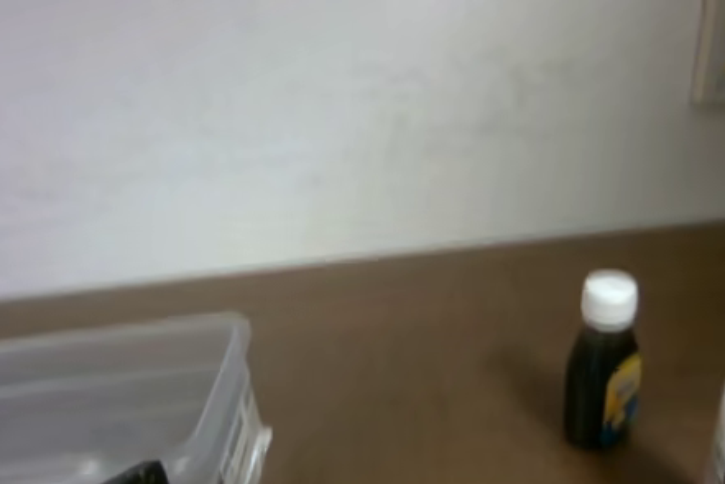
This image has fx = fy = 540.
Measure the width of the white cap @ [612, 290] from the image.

30 millimeters

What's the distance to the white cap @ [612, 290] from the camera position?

299 millimeters

